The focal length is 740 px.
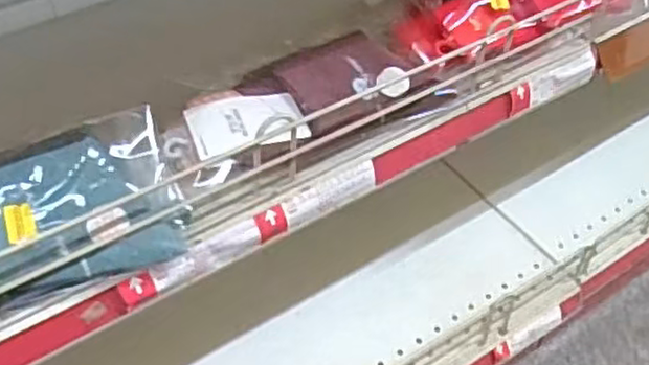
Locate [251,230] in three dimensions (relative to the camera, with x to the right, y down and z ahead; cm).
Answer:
(-5.1, 3.4, 51.8)

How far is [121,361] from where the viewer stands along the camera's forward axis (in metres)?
0.77

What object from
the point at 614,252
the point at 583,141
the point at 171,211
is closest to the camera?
the point at 171,211

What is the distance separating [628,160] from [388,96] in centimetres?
49.7

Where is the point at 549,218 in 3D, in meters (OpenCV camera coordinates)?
(0.263, 0.042, 0.863)

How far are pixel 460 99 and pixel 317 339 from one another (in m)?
0.29

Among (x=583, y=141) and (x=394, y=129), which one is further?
(x=583, y=141)

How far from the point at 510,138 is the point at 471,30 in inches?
13.32

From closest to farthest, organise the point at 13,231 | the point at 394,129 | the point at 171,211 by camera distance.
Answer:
the point at 13,231 < the point at 171,211 < the point at 394,129

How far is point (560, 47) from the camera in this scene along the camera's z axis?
63.7 centimetres

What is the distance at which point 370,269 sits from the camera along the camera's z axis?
80.6 cm

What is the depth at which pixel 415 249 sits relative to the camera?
83.1cm

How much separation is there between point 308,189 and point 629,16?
1.167 feet

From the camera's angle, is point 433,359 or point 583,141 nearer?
point 433,359

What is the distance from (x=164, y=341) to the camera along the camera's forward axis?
30.82 inches

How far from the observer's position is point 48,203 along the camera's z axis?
451mm

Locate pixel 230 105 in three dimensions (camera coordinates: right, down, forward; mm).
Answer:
(-68, -56, 534)

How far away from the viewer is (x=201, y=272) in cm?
50.6

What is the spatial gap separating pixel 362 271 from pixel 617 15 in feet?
1.19

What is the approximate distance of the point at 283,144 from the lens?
50.2 cm

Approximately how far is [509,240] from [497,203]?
5.4cm

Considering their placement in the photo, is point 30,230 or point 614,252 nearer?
point 30,230

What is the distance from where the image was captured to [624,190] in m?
0.89
